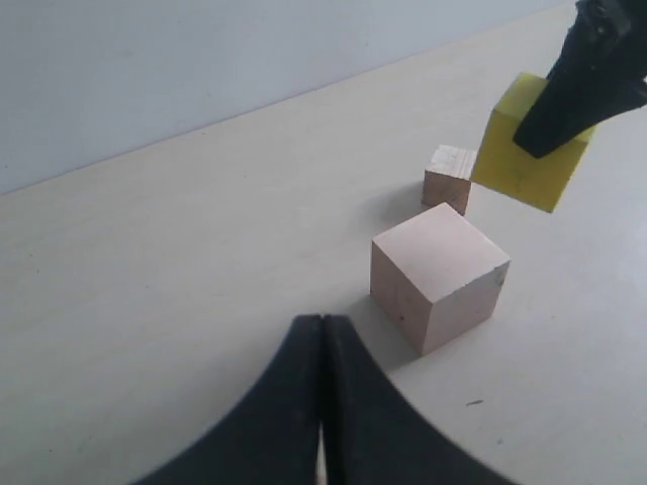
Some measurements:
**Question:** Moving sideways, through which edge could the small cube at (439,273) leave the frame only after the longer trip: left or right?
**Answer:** left

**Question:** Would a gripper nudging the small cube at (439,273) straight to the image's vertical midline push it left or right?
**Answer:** left

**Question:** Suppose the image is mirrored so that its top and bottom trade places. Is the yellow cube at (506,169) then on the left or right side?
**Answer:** right

